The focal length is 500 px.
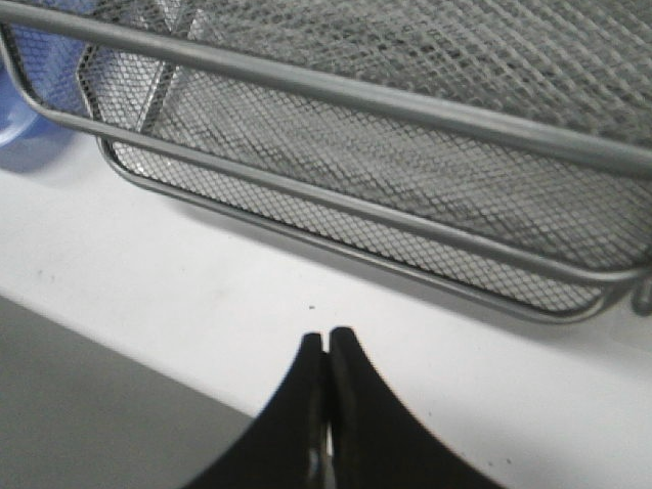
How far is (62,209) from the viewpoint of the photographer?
317 millimetres

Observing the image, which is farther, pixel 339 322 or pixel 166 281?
pixel 166 281

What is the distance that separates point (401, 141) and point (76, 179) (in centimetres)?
20.7

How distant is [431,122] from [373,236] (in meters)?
0.138

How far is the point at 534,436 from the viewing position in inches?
8.93

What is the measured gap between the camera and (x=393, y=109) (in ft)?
0.353

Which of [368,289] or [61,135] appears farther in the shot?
[61,135]

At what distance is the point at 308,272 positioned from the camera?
0.269 m

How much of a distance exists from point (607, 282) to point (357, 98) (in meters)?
0.089

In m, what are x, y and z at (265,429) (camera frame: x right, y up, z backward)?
(-0.009, -0.027, -0.075)

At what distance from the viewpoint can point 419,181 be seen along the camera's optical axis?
262mm

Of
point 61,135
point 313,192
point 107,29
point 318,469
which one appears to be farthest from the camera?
point 61,135

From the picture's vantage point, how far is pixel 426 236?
0.162 m

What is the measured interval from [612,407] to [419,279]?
103 millimetres

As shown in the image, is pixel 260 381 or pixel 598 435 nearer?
pixel 598 435

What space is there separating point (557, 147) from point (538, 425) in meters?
0.172

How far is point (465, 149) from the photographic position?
260mm

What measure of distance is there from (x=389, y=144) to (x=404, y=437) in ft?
0.711

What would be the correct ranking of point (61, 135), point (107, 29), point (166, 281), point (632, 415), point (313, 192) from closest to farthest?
1. point (107, 29)
2. point (313, 192)
3. point (632, 415)
4. point (166, 281)
5. point (61, 135)

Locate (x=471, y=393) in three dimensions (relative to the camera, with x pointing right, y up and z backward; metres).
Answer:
(0.067, -0.069, -0.237)

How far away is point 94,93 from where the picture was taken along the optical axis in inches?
8.66

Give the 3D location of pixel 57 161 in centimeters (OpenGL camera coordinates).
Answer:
(-17.4, 5.4, -32.7)

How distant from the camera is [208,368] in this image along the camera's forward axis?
0.270 m
